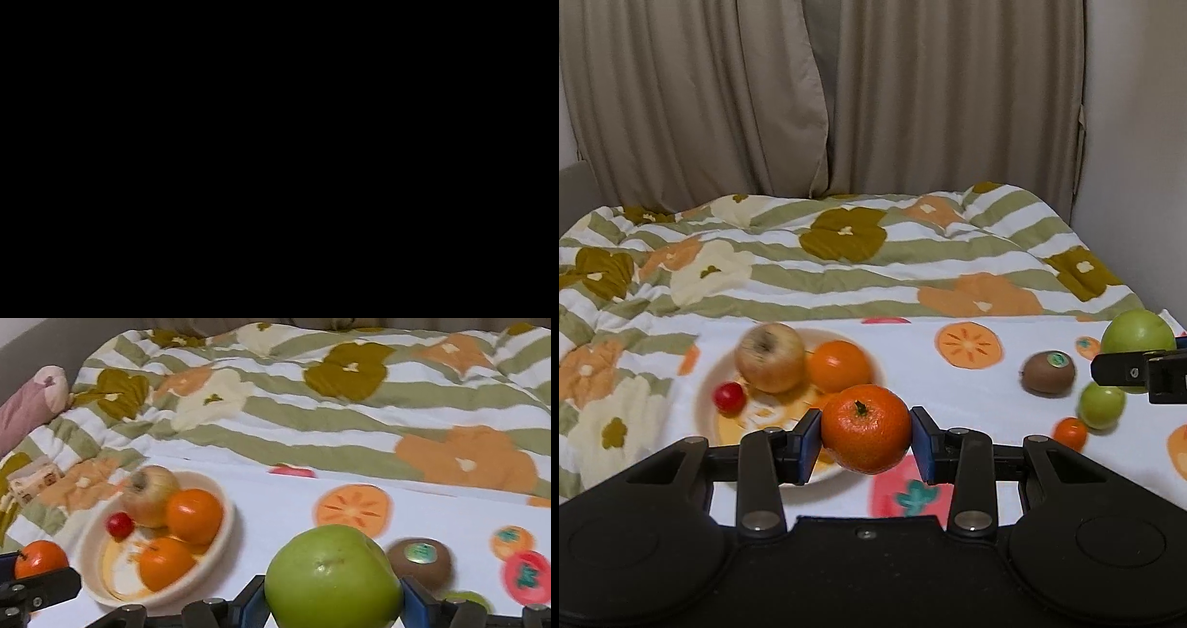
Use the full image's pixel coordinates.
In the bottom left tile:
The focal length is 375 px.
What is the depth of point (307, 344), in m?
1.151
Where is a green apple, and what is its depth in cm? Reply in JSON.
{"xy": [333, 595], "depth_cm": 11.3}
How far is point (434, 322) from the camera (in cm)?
123.6
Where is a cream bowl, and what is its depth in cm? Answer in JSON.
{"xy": [220, 538], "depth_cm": 35.2}
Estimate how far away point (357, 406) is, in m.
0.913
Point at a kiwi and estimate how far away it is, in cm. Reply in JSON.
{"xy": [418, 562], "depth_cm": 30.1}
